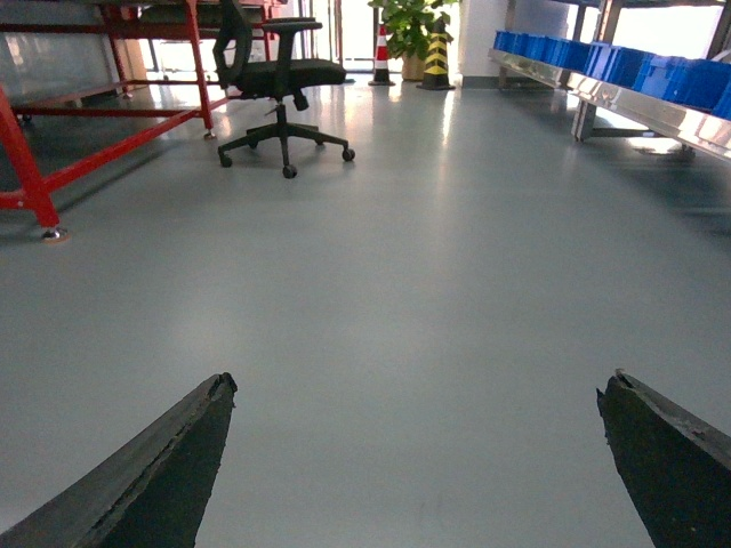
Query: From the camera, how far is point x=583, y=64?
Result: 242.3 cm
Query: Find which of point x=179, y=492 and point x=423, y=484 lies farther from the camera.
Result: point x=423, y=484
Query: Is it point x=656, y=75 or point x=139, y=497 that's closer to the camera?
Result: point x=139, y=497
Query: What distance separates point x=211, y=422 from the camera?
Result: 9.1 cm
